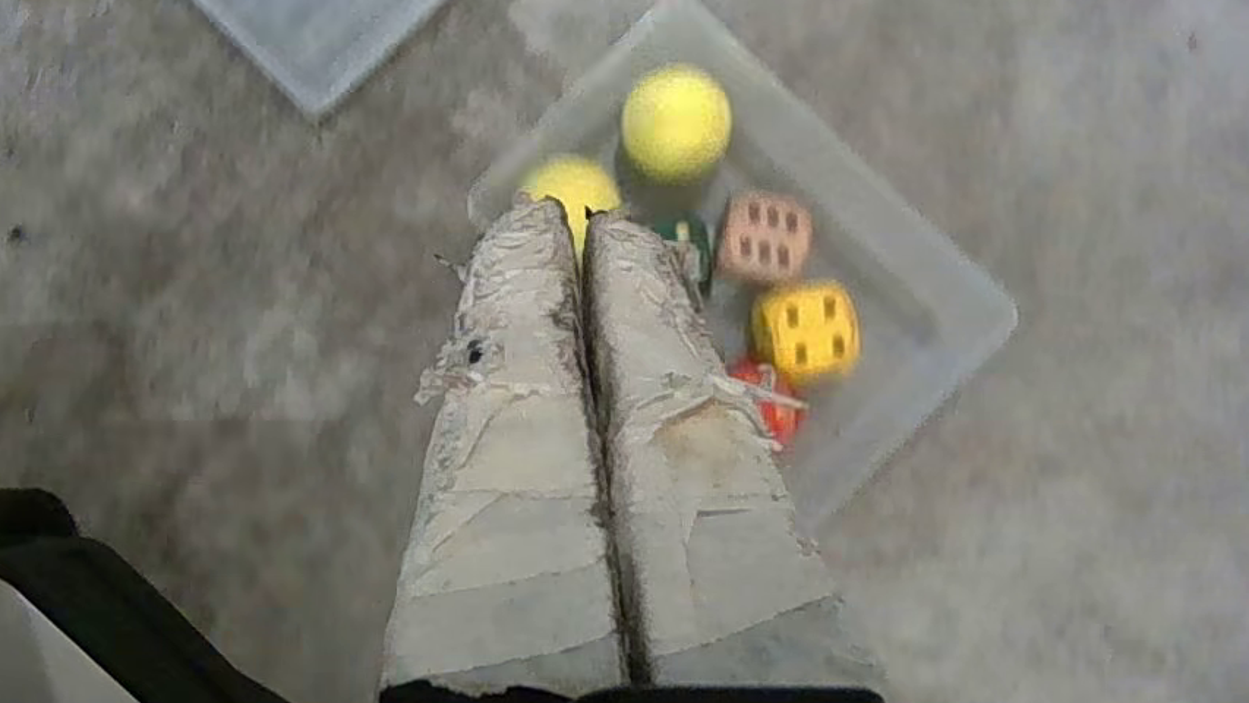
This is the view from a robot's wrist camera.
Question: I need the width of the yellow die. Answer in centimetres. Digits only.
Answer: 5.8

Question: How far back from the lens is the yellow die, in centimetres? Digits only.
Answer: 53.2

